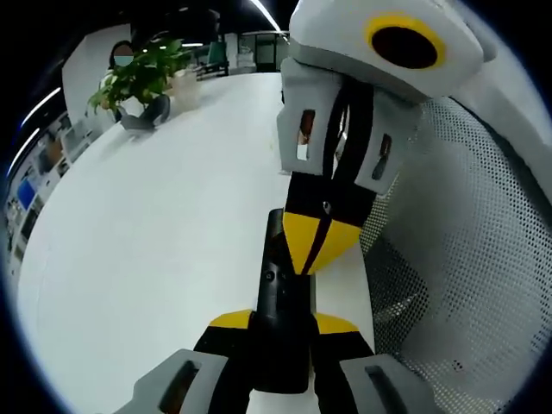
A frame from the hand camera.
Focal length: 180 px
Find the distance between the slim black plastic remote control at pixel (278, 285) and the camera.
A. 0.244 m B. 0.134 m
B

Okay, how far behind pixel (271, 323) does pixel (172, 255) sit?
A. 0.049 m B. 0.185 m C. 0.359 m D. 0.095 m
A

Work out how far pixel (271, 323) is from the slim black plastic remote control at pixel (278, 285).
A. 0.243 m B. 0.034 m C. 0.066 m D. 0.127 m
B

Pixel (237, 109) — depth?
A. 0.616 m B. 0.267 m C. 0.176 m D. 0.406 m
D

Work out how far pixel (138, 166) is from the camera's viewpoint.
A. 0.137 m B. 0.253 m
B

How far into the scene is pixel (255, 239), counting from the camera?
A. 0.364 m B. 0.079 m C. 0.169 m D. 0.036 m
C

